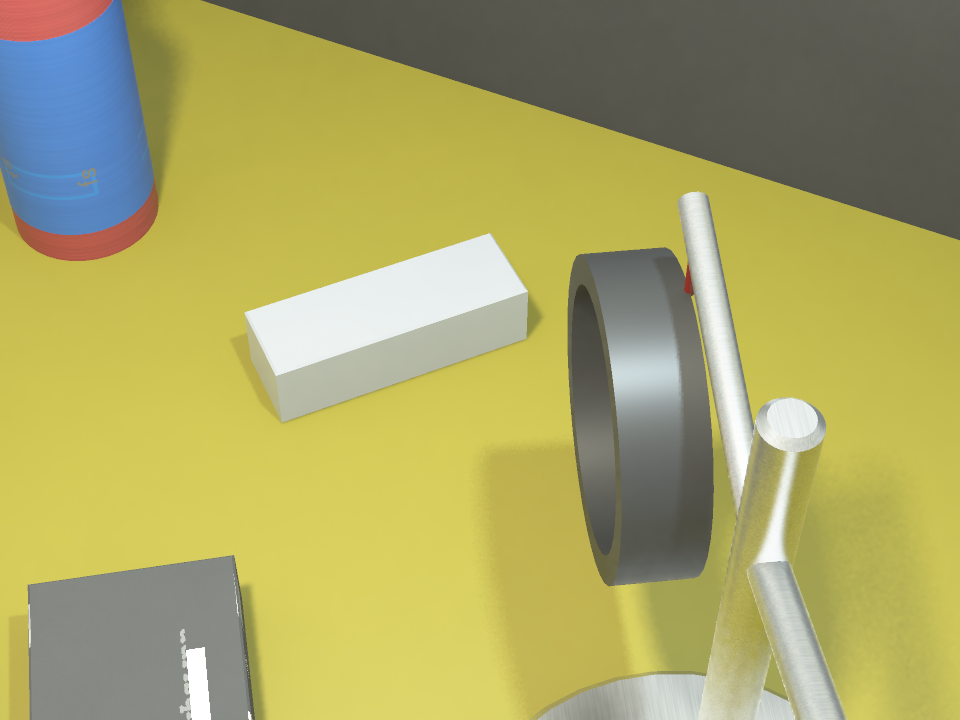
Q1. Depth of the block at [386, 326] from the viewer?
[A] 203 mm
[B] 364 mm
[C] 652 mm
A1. C

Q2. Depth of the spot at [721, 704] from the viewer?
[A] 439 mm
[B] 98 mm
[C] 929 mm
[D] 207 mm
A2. A

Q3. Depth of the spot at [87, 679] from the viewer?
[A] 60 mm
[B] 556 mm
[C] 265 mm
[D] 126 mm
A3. B

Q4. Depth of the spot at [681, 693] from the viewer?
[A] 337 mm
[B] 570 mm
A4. B

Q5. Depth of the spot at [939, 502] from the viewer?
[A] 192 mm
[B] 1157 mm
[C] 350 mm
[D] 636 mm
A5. D

